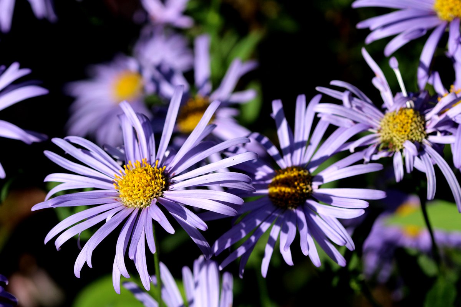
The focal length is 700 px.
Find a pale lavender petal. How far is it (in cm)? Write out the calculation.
Location: (429, 174)
Opposite edges: (424, 147), (433, 198)
Span in the image = √((433 − 424)² + (198 − 147)²) = 52 px
Real span ≈ 1.1 cm
Distance from the camera = focal length × real span / span in the image = 700 × 1.1 / 52 = 14.8 cm
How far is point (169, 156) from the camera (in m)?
0.164
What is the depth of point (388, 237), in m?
0.235
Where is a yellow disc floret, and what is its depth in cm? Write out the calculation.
Location: (140, 184)
Opposite edges: (118, 193), (164, 173)
Span in the image = √((164 − 118)² + (193 − 173)²) = 50 px
Real span ≈ 1.1 cm
Distance from the camera = focal length × real span / span in the image = 700 × 1.1 / 50 = 15.4 cm
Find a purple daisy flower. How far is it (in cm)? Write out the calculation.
Location: (143, 188)
Opposite edges: (32, 208), (253, 153)
Span in the image = √((253 − 32)² + (208 − 153)²) = 228 px
Real span ≈ 5.0 cm
Distance from the camera = focal length × real span / span in the image = 700 × 5.0 / 228 = 15.4 cm
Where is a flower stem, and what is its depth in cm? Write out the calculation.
Location: (429, 226)
Opposite edges: (419, 188), (440, 267)
Span in the image = √((440 − 419)² + (267 − 188)²) = 82 px
Real span ≈ 1.9 cm
Distance from the camera = focal length × real span / span in the image = 700 × 1.9 / 82 = 16.2 cm
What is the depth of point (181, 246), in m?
0.223
